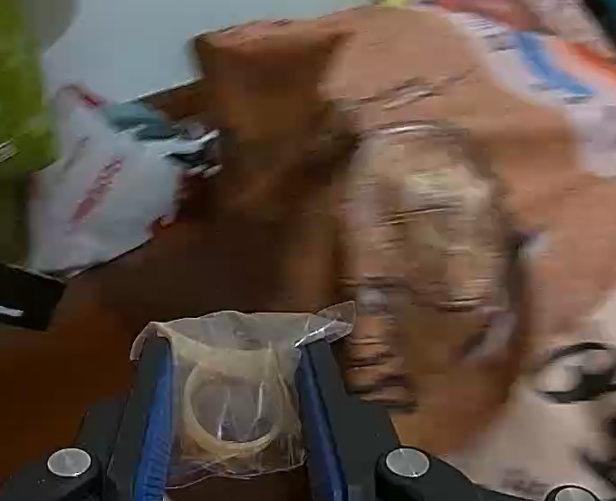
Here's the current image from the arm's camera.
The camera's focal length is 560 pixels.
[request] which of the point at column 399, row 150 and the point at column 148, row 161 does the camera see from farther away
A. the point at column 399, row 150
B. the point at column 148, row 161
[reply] B.
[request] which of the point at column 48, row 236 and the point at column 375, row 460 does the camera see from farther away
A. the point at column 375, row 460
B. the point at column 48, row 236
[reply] B.
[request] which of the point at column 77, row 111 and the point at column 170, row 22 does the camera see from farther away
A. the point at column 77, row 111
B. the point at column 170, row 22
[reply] B.
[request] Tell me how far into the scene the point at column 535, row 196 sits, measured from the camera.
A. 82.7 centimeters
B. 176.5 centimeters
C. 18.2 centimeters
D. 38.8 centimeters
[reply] D.
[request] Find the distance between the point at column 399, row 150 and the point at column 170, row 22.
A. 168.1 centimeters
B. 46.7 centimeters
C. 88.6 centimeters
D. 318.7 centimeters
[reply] C.
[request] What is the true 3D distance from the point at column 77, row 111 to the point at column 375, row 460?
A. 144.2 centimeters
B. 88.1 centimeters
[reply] B.
